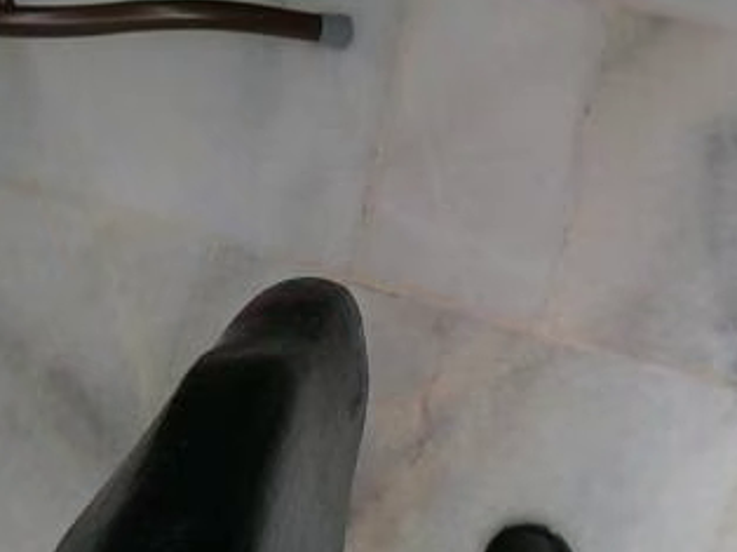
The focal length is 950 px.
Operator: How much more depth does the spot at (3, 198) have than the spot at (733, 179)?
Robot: 12.9 cm
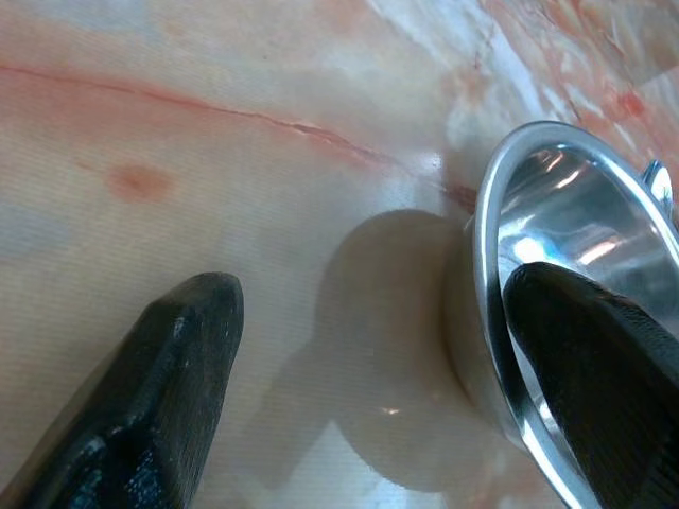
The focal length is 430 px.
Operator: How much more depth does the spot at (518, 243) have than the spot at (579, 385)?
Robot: 9.1 cm
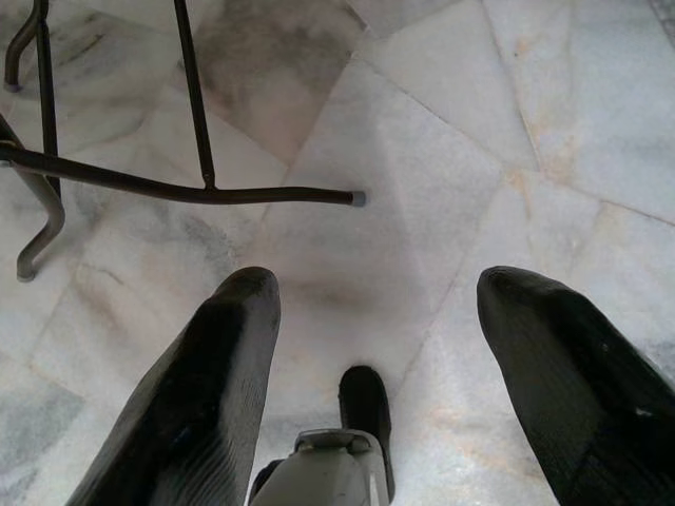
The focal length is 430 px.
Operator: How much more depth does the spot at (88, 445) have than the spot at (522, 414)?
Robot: 62.2 cm
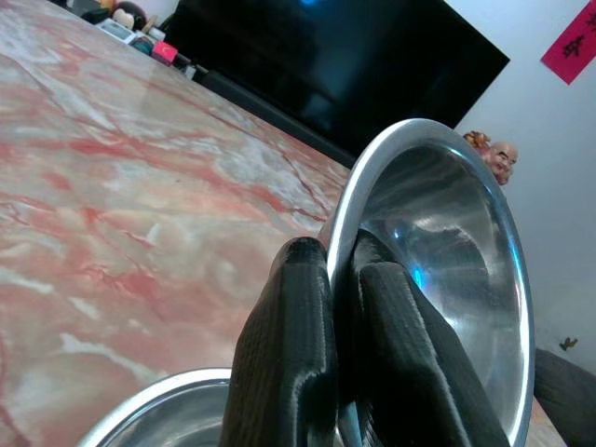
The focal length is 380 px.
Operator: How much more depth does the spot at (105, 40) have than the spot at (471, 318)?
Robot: 51.7 cm
